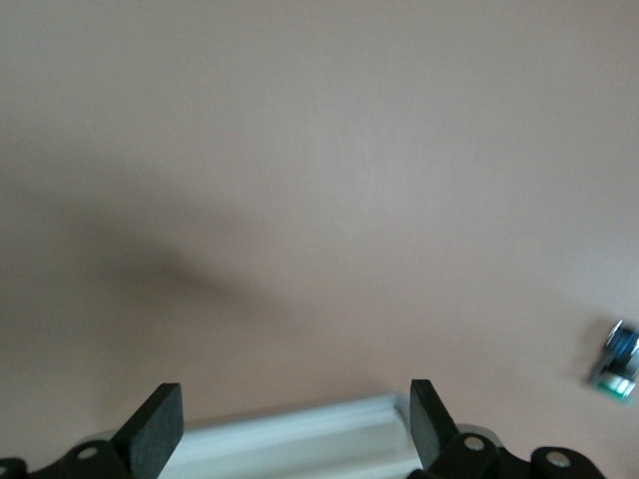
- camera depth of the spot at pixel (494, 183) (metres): 0.346
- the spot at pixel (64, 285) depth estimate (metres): 0.298
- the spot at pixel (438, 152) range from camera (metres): 0.330
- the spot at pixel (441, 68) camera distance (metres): 0.314
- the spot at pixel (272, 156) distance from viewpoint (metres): 0.305
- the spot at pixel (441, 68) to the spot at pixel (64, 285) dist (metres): 0.346
